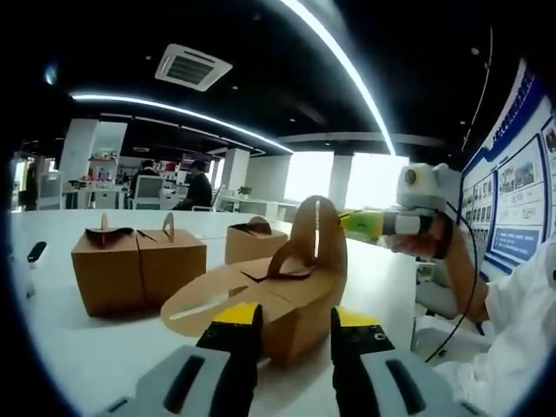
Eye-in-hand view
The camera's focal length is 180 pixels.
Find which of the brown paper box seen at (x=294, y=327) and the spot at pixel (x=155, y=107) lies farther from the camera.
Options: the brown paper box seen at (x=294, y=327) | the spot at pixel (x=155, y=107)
the spot at pixel (x=155, y=107)
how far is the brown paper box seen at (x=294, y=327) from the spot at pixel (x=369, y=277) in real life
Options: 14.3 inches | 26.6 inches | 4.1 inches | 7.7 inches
14.3 inches
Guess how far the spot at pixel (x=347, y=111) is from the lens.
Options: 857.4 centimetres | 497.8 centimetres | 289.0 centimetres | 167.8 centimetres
289.0 centimetres
